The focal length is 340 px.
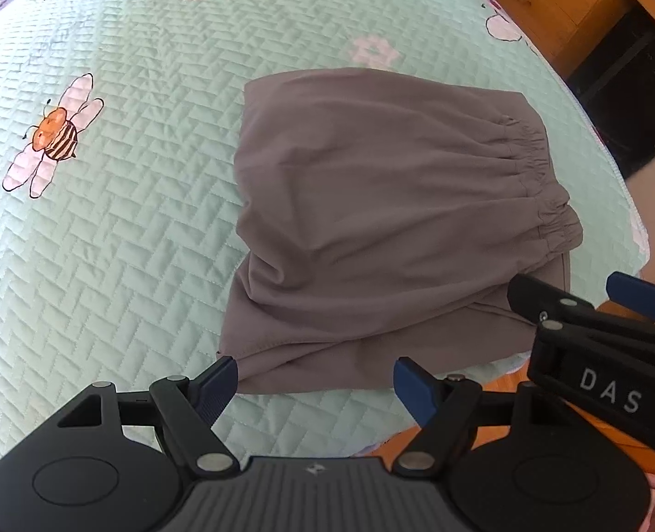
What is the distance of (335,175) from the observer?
224 millimetres

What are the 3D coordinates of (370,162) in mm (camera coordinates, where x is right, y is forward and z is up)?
(30, 228, 71)

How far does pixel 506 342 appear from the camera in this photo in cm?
22.3

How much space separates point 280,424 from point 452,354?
12.8cm

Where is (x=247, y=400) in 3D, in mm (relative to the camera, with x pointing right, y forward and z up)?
(-53, 213, -90)

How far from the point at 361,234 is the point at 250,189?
7.6cm

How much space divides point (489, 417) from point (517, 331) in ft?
0.529

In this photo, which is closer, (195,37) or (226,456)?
(226,456)

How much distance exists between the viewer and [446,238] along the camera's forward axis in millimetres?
219

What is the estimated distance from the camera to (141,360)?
20.9cm

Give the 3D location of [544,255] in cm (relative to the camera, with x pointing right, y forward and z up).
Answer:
(16.7, 22.5, 0.9)

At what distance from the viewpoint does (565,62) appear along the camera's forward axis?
815mm

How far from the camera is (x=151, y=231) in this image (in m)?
0.234

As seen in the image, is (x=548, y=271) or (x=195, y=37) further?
(x=195, y=37)

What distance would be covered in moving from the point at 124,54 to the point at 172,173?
201 mm

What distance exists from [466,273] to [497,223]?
0.146 feet

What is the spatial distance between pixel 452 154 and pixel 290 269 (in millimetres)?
145

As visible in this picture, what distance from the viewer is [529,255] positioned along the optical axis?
0.223 meters

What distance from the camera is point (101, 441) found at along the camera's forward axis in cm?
5.7

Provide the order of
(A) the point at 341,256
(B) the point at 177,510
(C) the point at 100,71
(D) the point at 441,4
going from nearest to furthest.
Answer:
(B) the point at 177,510
(A) the point at 341,256
(C) the point at 100,71
(D) the point at 441,4

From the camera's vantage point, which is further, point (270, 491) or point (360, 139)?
point (360, 139)

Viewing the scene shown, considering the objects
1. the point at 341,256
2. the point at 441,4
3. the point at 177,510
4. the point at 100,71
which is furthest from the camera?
the point at 441,4

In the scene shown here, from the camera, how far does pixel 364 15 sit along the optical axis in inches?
12.49
